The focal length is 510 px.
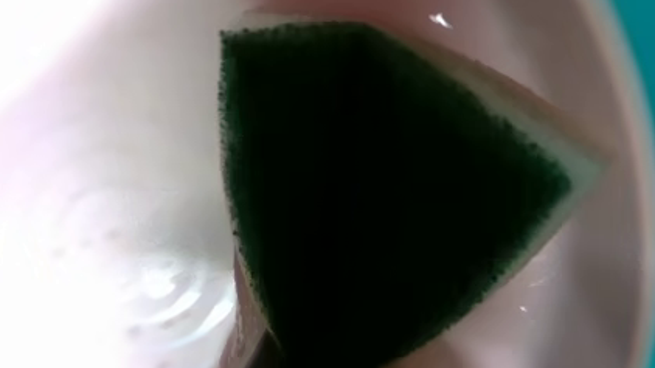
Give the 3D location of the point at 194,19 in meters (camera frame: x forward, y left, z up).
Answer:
(0.092, 0.025, 0.031)

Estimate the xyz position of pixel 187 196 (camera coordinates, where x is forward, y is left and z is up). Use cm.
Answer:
(10.1, 2.9, -0.2)

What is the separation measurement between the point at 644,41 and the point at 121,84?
9.5 centimetres

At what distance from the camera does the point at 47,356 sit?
114 millimetres

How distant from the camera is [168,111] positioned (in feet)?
0.317

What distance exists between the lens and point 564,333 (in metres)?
0.107

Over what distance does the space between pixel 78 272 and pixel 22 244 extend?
0.014 meters

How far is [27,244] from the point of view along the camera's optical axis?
0.352 feet

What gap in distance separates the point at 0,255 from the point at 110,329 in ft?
0.096

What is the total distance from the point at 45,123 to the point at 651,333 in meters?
0.128

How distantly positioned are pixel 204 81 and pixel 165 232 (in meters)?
0.032

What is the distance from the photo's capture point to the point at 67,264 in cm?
10.8

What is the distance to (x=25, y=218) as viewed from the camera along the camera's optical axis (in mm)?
106

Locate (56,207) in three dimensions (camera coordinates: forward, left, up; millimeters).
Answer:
(104, 57, -5)

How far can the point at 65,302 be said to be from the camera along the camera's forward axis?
0.361 feet

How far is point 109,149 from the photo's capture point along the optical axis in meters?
0.100

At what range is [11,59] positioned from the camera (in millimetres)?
96
